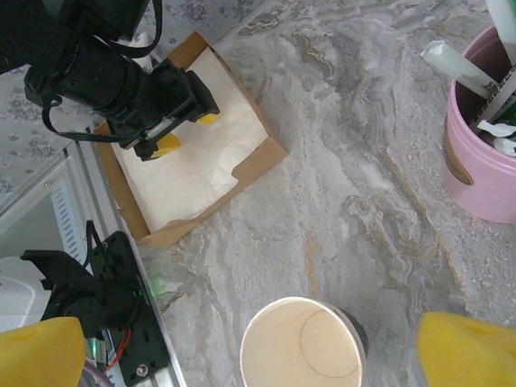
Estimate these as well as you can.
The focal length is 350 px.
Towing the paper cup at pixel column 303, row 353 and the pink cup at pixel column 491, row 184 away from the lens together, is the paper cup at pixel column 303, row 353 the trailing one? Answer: No.
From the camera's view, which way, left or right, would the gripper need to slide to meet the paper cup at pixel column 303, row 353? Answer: Right.
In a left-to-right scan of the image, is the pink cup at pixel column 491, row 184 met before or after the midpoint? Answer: After.
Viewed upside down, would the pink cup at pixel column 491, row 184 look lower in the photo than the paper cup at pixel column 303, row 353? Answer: Yes.
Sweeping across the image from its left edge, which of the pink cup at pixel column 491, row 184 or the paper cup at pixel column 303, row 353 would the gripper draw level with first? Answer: The paper cup.
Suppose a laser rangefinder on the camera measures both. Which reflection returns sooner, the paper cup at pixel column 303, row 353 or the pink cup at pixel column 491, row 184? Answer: The pink cup.
